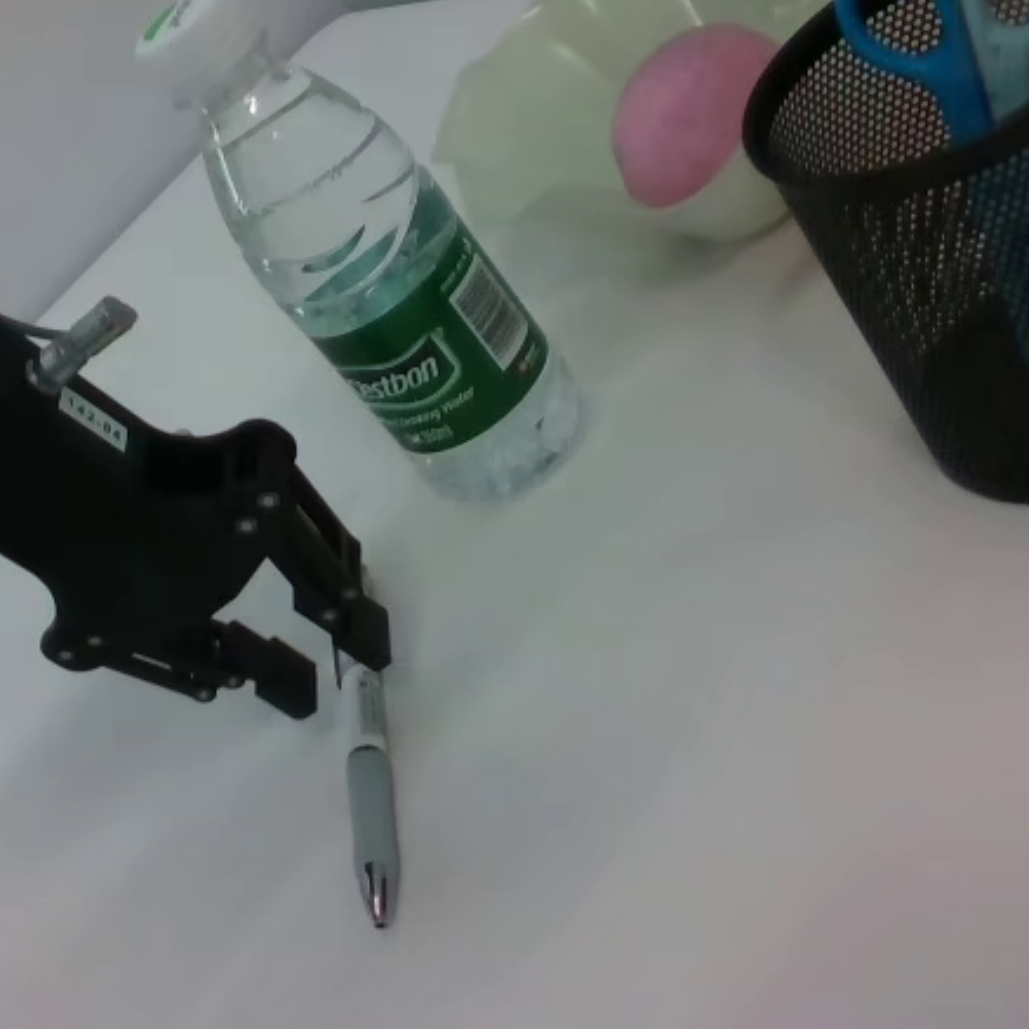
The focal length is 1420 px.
Operator: Next, the distance between the bottle at pixel (394, 288) and the pen at pixel (370, 804). Tell me briefly.
Robot: approx 14 centimetres
Operator: Actual length of the bottle, please. Answer in a sentence.
Robot: I make the bottle about 18 centimetres.
Operator: Tell me the width of the bottle in the real world. Tell me briefly.
Robot: Best guess: 6 centimetres.
